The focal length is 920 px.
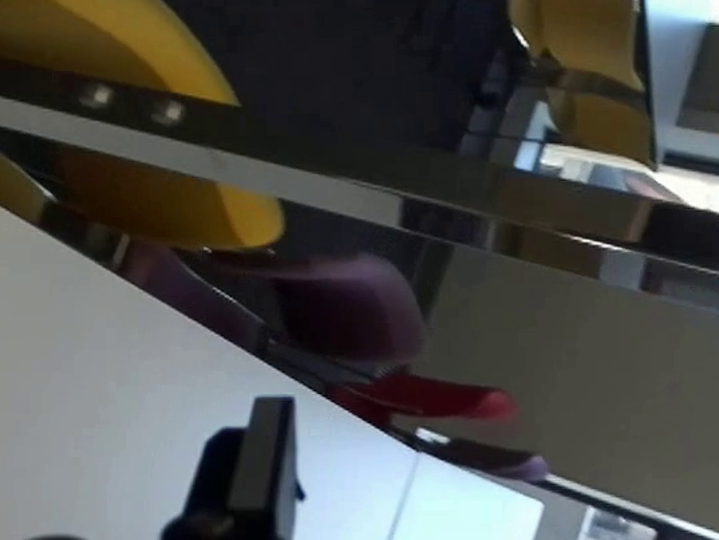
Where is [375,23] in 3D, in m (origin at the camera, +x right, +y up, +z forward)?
(0.057, 0.854, 3.237)

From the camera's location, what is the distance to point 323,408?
131.5 centimetres

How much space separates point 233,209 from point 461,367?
2.88 m

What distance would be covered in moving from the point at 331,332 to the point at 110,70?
80.2 cm

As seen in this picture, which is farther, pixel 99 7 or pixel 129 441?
pixel 129 441

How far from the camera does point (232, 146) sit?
1.346 feet

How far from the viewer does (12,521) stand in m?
0.79

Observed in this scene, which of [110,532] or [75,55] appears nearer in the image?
[75,55]

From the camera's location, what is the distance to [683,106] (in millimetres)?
3801

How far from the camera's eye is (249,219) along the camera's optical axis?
3.430 feet

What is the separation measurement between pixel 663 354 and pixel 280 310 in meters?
2.30

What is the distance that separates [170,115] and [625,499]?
3.29 metres

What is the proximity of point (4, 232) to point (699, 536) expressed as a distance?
10.423 ft

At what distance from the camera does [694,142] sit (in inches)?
150.49

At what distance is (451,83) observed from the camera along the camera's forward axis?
391.5 centimetres

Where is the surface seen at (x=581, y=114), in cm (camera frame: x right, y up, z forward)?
(78.7, 54.7, 327.5)

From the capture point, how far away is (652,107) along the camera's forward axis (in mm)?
3140

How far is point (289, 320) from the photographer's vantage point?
1617 mm

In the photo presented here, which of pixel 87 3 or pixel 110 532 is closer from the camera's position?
pixel 87 3

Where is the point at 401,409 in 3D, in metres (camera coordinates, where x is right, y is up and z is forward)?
(0.094, -0.316, 2.057)

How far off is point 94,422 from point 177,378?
0.13 metres
